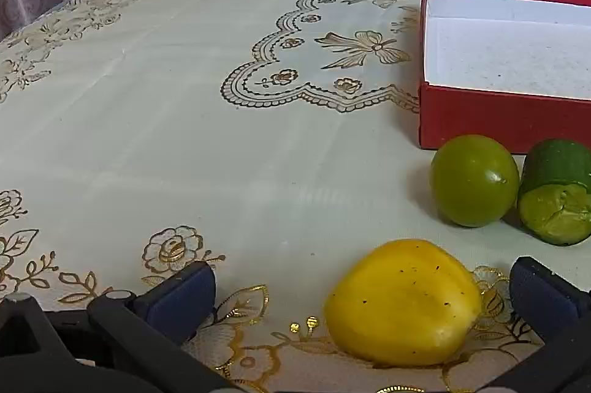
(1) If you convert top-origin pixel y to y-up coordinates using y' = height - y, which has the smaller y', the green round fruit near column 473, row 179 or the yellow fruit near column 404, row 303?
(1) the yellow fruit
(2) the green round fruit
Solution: (1) the yellow fruit
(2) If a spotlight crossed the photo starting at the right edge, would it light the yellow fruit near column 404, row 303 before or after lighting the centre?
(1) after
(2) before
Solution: (2) before
